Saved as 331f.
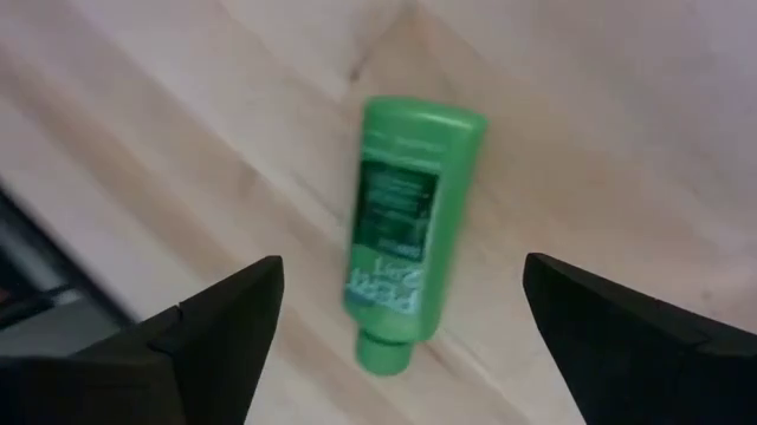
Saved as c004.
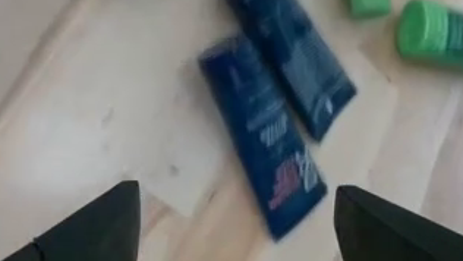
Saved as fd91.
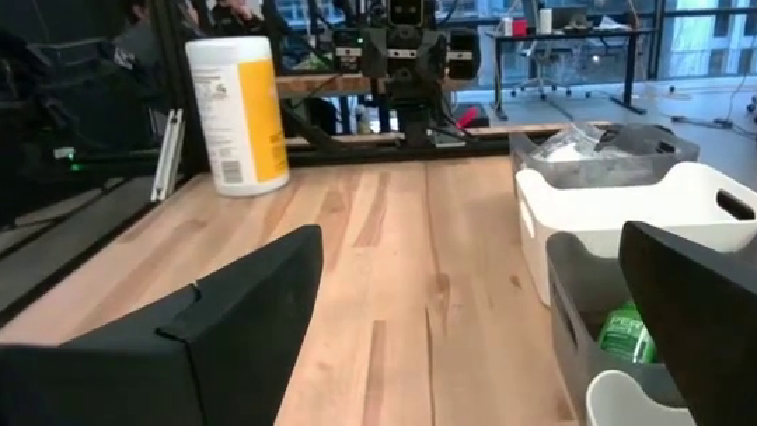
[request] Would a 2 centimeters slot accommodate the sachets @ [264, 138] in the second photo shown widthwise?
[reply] no
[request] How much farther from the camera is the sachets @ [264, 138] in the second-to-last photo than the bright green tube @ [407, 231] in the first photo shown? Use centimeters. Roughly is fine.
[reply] 11 centimeters
